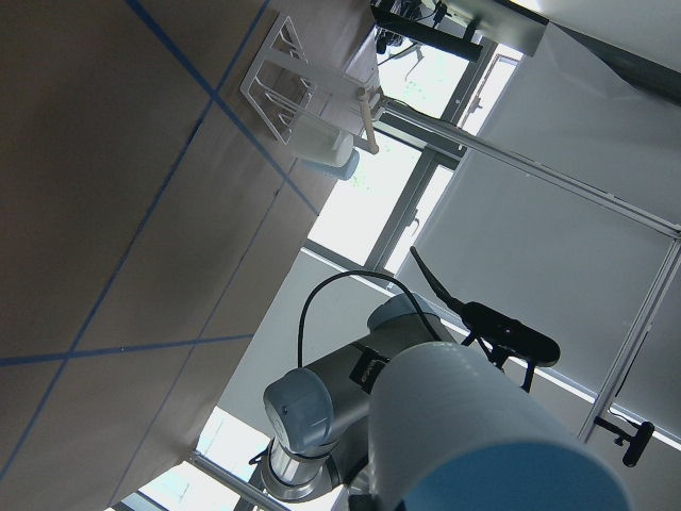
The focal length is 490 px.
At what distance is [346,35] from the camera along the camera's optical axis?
0.992 metres

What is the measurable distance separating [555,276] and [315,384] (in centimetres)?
229.2

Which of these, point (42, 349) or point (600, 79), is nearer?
point (42, 349)

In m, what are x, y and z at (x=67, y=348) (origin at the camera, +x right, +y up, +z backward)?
(-0.350, -0.115, -0.632)

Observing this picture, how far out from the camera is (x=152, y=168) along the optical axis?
0.618m

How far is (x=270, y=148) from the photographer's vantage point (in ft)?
2.998

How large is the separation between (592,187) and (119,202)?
120.6 centimetres

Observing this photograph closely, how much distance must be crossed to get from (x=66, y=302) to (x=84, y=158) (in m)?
0.187

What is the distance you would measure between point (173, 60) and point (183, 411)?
2.839ft

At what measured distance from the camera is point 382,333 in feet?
1.984

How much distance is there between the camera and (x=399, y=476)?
0.147 m

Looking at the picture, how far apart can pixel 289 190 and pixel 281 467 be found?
25.06 inches

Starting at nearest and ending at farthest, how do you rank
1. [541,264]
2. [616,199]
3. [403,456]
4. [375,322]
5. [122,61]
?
[403,456], [122,61], [375,322], [616,199], [541,264]

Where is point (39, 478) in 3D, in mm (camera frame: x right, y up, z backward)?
(-437, -320, -714)

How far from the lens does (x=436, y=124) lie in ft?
4.585

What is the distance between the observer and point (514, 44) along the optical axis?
46.91 inches

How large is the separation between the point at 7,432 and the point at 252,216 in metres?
0.540

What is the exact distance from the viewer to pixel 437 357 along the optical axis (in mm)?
204

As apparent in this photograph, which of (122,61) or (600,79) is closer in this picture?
(122,61)

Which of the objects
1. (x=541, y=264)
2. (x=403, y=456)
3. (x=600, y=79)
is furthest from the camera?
(x=600, y=79)

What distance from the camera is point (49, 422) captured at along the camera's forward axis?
0.672 meters

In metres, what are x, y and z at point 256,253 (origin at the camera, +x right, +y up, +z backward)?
(-0.190, 0.010, -1.120)

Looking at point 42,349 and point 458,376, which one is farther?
point 42,349
